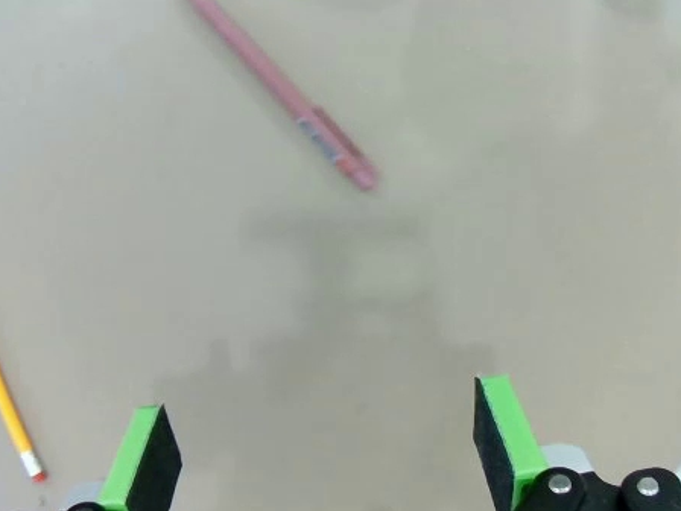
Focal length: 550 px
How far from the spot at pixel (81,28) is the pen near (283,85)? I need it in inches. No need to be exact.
about 5 in
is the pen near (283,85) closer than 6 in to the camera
no
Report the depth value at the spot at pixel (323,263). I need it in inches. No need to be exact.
about 10 in
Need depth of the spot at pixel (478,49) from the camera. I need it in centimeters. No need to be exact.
about 26 cm
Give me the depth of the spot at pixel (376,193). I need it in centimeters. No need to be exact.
about 26 cm
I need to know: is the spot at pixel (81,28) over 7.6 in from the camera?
yes
